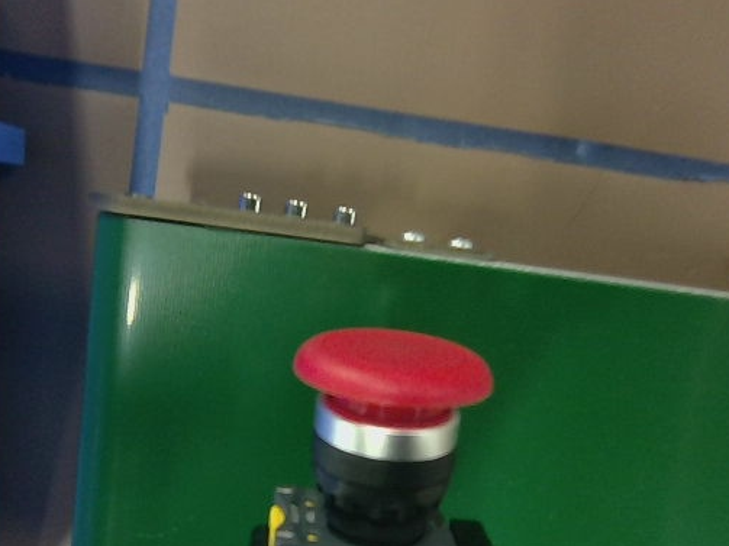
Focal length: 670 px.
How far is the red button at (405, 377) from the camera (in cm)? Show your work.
True size ≈ 3.7 cm
Edges: (299, 377), (492, 377)
Apparent size = 492 - 299 = 193 px
Depth = focal length * true size / apparent size = 670 * 3.7 / 193 = 12.8 cm
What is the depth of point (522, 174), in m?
0.26
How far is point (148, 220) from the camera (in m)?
0.19
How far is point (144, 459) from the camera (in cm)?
20.2
